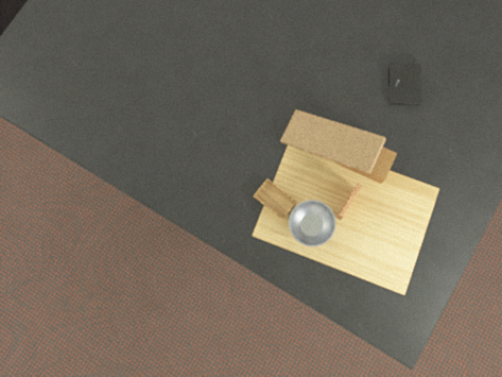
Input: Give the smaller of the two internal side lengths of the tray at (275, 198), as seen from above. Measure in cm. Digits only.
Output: 4
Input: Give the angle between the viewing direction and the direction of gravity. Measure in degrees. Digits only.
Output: 11
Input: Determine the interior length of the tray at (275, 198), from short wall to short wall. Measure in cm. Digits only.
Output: 7
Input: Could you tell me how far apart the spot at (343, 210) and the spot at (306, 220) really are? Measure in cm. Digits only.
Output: 9
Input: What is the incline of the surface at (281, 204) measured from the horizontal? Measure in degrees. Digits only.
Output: 1
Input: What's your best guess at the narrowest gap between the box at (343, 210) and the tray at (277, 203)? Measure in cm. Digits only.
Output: 9
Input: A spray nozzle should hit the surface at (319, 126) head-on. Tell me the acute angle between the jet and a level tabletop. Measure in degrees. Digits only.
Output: 69
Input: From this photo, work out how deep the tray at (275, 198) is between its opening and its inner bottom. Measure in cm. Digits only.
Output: 1
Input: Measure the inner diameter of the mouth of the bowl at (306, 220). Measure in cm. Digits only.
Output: 9
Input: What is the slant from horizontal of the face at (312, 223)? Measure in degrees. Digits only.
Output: 0
